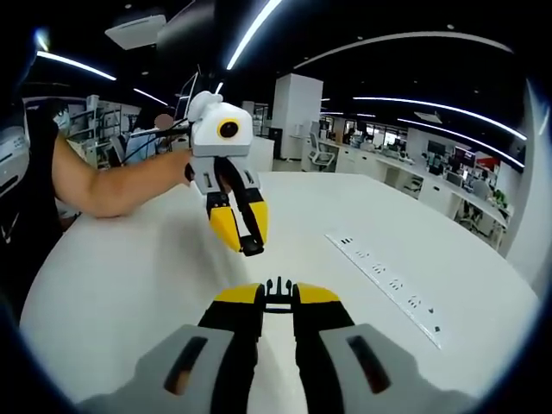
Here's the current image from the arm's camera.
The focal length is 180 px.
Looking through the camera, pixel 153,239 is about 25.7 centimetres away.
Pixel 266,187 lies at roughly 54.1 centimetres from the camera.
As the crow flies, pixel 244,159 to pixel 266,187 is 30.2 centimetres.
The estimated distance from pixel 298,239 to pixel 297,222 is 6.0 centimetres.
